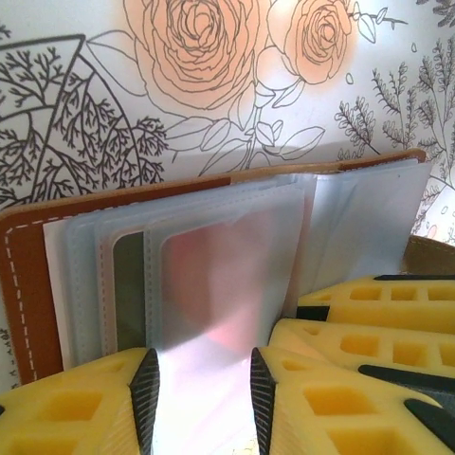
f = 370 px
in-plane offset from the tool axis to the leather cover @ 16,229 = left: 1.4 inches, up: 1.6 inches
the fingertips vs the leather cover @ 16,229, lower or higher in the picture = lower
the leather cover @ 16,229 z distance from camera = 2.8 inches
